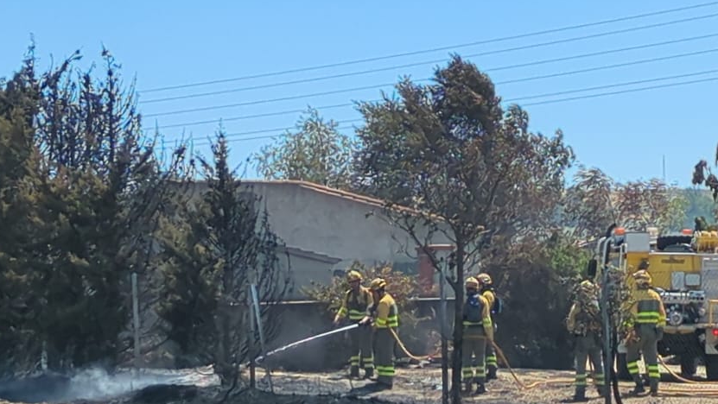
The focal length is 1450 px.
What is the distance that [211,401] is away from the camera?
20615 mm

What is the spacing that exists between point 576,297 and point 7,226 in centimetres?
1148

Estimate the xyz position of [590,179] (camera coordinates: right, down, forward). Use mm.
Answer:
(9187, -876, 57467)

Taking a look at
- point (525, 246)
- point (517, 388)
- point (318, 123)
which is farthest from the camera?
point (318, 123)

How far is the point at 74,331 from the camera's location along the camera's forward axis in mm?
24507

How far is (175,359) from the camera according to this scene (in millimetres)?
25377

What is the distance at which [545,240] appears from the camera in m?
37.5

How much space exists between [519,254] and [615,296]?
1521cm

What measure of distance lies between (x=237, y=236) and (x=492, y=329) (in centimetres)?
457

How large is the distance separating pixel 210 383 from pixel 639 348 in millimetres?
6598

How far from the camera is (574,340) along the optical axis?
2257 cm

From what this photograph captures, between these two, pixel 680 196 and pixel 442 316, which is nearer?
pixel 442 316

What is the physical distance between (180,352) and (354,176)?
36.0m

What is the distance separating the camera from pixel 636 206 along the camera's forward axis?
59.1 metres

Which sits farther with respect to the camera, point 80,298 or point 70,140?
point 70,140

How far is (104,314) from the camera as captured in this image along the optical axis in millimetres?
24389

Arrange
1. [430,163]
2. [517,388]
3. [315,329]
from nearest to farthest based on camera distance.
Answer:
[430,163] < [517,388] < [315,329]

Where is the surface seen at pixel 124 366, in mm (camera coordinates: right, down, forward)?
(-4089, 2878, 25481)

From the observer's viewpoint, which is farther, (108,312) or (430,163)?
(108,312)

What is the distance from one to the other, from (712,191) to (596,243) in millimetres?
17459

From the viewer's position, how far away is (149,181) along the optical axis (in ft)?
89.6

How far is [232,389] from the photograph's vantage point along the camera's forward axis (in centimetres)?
2103

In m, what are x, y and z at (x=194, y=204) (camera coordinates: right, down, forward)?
(-2.88, 0.04, 25.68)
